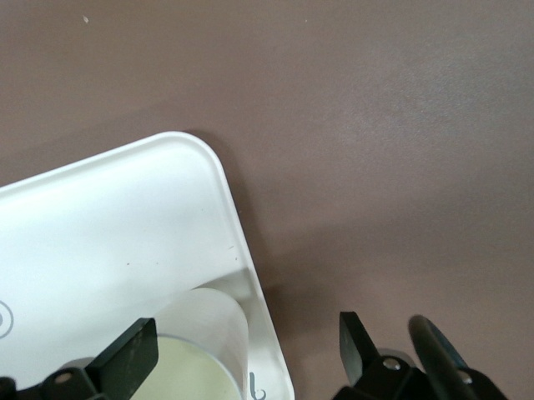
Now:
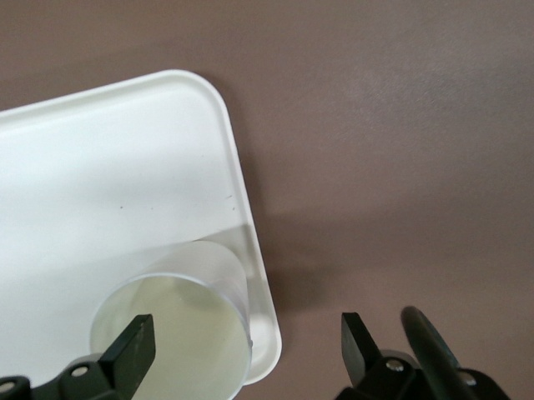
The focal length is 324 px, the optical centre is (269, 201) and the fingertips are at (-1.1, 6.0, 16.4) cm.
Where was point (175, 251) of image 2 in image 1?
[177, 299]
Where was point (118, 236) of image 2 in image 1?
[125, 290]
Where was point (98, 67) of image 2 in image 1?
[98, 134]
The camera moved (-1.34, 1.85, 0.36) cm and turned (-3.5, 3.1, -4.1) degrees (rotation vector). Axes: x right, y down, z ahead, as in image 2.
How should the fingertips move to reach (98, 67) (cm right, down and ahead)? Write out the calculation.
Same point in image 1: (98, 134)
Lens distortion: small
Corrected for the turn = (98, 134) rotated by (3.5, -3.1, 4.1) degrees = (78, 97)
Shift in y = 97 - 67 = 30 px
Pixels from centre = 97 - 201 = -104 px
Depth = (focal length × move down - pixels from centre × move ahead) / shift = (324 × 1.85 - (-104) × 0.36) / 30 = (599.4 - (-37.44)) / 30 = 636.84 / 30 = 21.2 cm
Right of the camera ≈ -11.3 cm
Down from the camera ≈ -8.9 cm
From the fingertips = (right, down, depth) - fingertips = (-11.3, -8.9, 21.2) - (-1.1, 6.0, 16.4) = (-10.2, -14.9, 4.8) cm
Between the fingers? no
